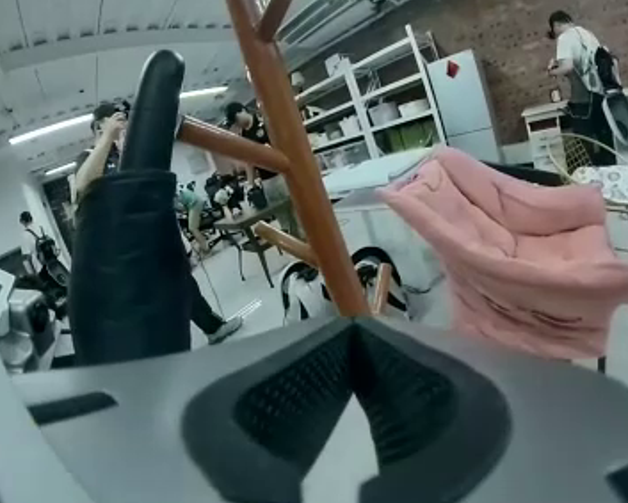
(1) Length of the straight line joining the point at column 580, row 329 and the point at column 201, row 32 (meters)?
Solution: 3.80
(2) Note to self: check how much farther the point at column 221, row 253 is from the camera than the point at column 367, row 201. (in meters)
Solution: 2.14
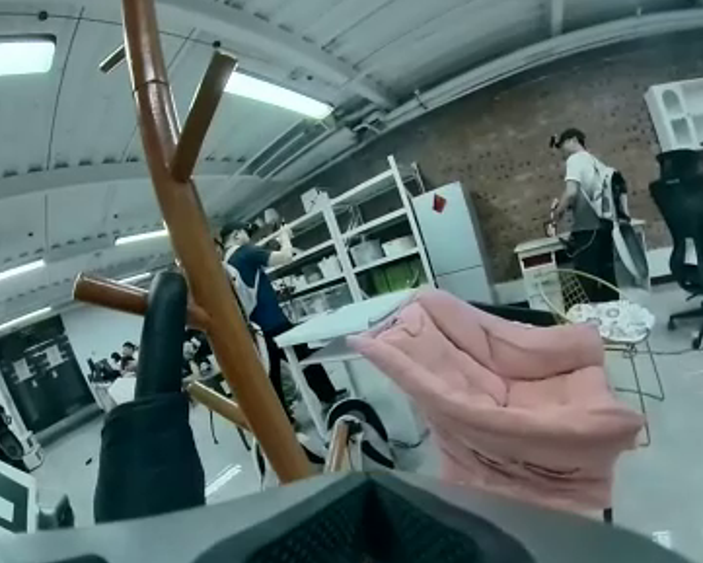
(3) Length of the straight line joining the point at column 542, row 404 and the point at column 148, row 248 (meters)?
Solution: 5.76
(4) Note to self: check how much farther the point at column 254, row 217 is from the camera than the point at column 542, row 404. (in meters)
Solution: 4.06
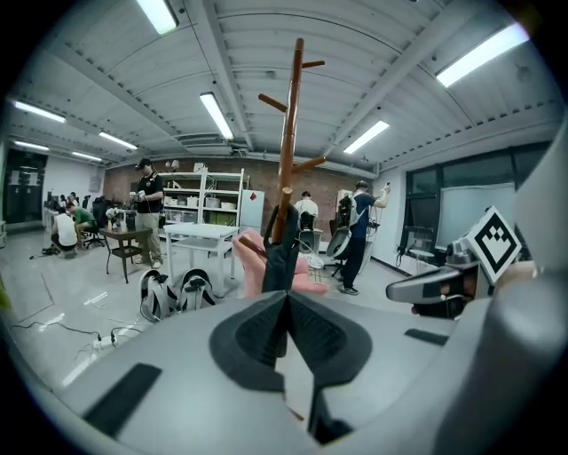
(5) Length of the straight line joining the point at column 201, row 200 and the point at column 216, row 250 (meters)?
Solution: 1.99
